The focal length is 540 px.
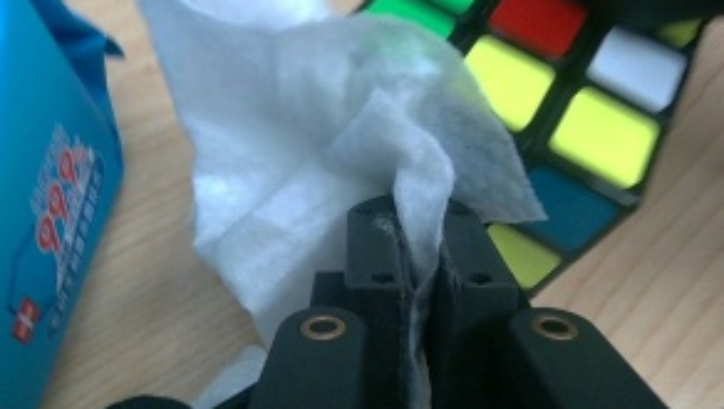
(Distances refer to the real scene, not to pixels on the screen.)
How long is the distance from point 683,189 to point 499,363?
0.383ft

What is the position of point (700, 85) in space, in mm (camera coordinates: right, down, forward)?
(112, -39, 179)

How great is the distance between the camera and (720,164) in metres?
0.163

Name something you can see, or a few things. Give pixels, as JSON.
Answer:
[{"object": "crumpled white wipe", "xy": [326, 127]}]

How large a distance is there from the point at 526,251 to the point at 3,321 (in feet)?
0.276

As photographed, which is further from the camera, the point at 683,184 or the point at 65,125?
the point at 683,184

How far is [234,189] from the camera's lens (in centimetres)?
10.0

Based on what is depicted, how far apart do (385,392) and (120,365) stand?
0.222ft

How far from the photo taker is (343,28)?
0.298 feet

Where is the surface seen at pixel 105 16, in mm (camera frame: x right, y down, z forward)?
(-77, -56, 162)

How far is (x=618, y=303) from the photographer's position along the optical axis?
0.442ft

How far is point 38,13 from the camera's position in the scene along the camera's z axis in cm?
9.8

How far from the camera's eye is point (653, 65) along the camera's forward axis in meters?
0.095

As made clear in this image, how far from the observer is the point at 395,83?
0.285ft

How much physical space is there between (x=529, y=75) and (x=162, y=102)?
101mm

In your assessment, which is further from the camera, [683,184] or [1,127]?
[683,184]

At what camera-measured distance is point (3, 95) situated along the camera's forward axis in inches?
3.10
